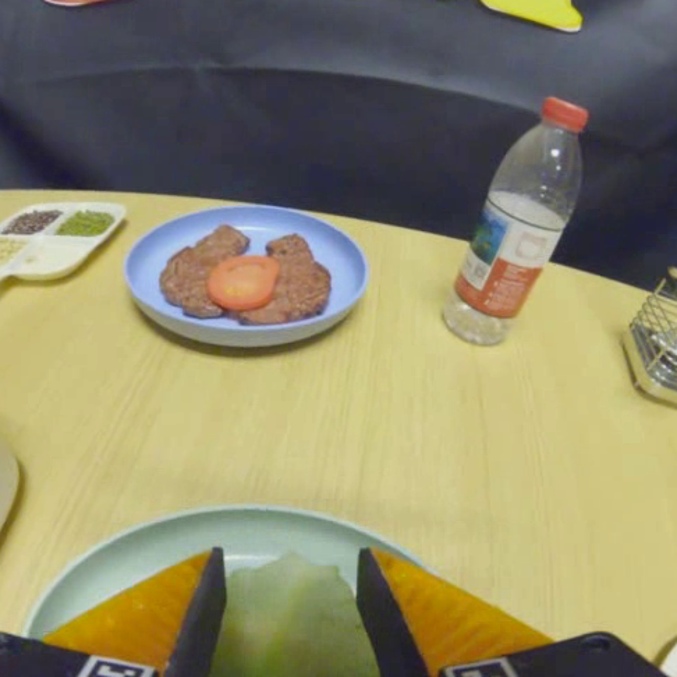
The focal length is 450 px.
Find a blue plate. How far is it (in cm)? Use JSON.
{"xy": [333, 250], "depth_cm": 41.5}
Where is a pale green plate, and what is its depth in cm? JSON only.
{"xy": [121, 556], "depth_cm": 17.8}
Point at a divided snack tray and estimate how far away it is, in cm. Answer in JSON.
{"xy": [42, 238], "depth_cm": 39.3}
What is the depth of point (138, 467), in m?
0.24
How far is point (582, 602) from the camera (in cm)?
18.5
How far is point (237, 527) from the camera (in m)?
0.20
